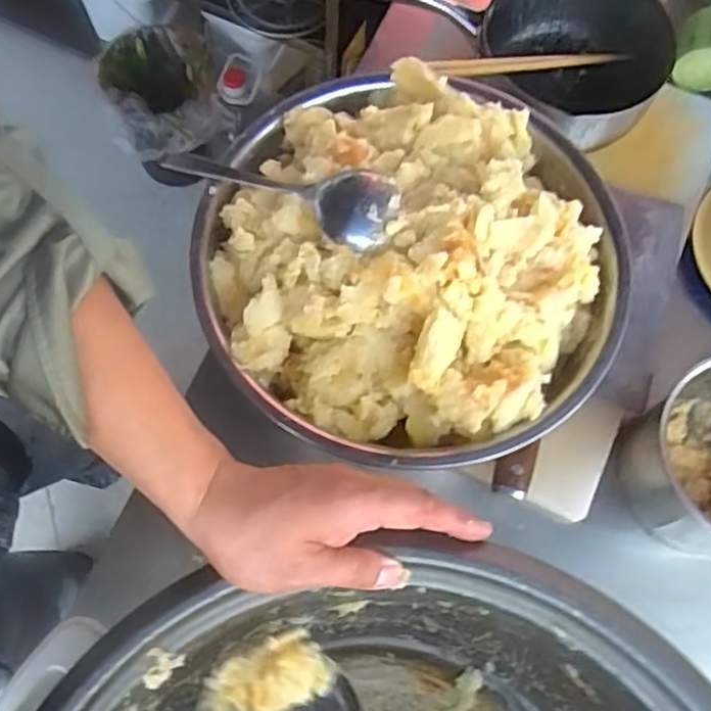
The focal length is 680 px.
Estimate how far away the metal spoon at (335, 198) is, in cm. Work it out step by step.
Edges: (163, 156), (384, 237)
True span parallel to the image plane: about 17.8 cm
Apparent span = sqrt((384 - 163)^2 + (237 - 156)^2) = 235 px
Distance from the camera = focal length * true span / apparent span = 680 * 17.8 / 235 = 51.5 cm
